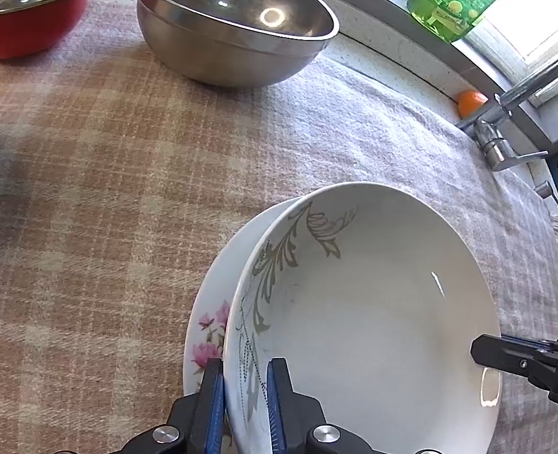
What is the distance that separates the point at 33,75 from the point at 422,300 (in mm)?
302

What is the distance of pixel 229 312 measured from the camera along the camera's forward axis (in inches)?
4.57

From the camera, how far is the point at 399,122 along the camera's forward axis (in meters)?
0.331

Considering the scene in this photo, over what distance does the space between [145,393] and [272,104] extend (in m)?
0.217

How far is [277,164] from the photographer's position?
22.7 cm

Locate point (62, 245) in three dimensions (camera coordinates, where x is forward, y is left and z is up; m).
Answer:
(0.149, 0.110, -0.006)

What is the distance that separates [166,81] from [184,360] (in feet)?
0.620

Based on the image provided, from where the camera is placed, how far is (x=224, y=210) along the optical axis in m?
0.197

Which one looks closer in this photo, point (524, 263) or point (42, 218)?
point (42, 218)

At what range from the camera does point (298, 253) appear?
15.6 cm

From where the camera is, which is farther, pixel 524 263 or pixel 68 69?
pixel 524 263

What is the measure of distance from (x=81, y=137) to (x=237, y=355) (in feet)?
0.516

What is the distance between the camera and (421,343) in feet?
0.602

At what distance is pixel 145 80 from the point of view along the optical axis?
0.213 metres

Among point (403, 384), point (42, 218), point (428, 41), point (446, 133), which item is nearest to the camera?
point (42, 218)

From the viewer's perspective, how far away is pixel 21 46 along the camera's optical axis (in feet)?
0.526

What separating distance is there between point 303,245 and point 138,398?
10.8 centimetres

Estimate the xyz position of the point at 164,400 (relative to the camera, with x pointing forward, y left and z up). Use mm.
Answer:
(140, 54, -82)

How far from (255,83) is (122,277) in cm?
15.1

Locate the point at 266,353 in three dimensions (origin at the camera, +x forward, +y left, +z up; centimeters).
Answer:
(13.6, 0.5, -5.3)

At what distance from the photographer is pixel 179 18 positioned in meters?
0.160

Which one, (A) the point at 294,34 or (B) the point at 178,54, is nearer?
(B) the point at 178,54

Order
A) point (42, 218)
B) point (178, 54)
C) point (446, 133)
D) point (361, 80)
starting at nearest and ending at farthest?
point (42, 218), point (178, 54), point (361, 80), point (446, 133)
